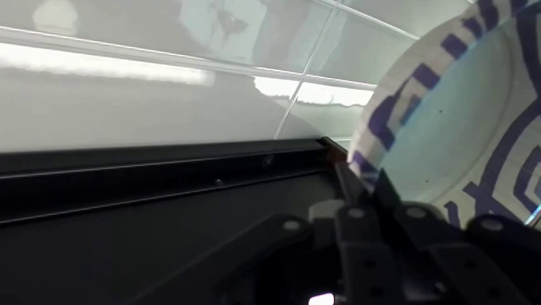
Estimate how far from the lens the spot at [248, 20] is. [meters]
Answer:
0.470
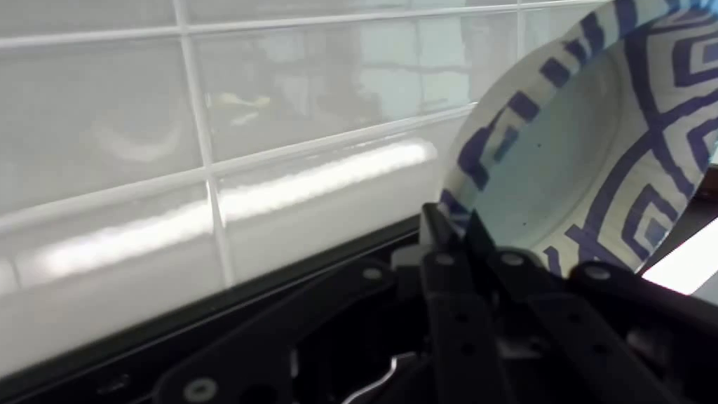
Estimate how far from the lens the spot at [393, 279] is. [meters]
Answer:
0.121
